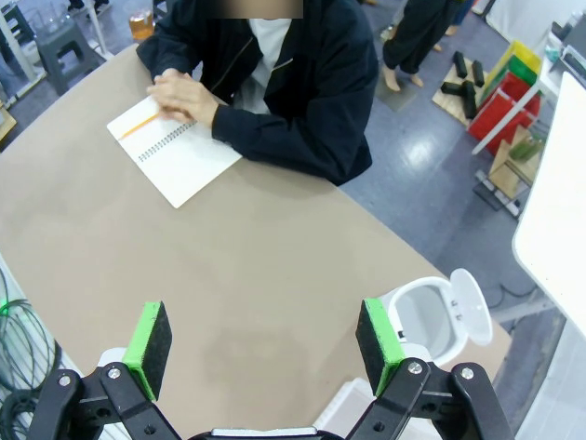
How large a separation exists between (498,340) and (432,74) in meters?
2.139

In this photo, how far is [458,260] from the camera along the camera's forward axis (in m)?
1.635

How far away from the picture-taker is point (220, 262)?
1.938 ft

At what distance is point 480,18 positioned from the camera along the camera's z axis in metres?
2.712

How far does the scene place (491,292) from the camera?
1583mm

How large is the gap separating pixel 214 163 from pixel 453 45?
267.5cm

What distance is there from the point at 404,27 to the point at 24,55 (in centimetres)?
239.3

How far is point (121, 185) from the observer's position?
0.622 metres

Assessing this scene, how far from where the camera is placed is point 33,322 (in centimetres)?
61.0

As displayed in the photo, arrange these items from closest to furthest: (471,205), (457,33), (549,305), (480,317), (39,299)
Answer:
(480,317)
(39,299)
(549,305)
(471,205)
(457,33)

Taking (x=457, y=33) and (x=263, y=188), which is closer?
(x=263, y=188)

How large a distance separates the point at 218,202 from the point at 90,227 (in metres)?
0.263

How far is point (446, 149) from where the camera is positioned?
6.263 ft

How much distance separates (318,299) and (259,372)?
16.4 cm

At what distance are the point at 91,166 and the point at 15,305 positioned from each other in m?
0.405

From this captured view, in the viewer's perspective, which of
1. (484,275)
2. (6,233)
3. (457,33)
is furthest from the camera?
(457,33)

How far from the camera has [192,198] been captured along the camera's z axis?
0.630m

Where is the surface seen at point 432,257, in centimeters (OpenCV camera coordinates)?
(70.7, 18.6, 162.2)

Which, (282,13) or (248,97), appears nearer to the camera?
(282,13)

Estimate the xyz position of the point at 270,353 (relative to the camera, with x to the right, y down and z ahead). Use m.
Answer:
(-0.039, 0.226, 0.542)

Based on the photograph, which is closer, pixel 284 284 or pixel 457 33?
pixel 284 284

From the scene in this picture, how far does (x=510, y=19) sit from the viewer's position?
244.8cm

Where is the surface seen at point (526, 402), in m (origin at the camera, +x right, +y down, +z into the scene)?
(1.299, 1.002, 1.363)
